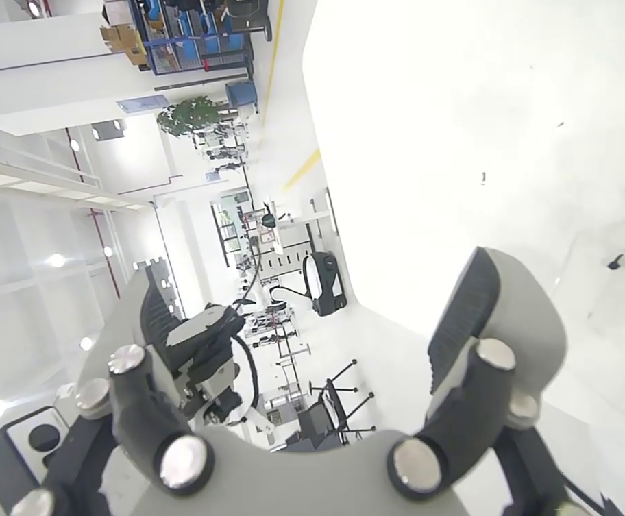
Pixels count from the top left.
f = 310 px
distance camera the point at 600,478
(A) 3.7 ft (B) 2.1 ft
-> B
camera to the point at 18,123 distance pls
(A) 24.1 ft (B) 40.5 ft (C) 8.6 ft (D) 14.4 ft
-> D
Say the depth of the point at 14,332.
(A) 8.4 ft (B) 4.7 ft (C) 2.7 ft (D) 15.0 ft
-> D
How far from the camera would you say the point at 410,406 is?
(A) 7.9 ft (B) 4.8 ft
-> A
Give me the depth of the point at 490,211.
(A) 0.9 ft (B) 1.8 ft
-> A
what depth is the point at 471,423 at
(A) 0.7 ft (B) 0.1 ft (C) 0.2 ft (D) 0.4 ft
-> C
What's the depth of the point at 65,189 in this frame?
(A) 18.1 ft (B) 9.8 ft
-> A
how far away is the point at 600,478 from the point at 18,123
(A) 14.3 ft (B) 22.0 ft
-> B
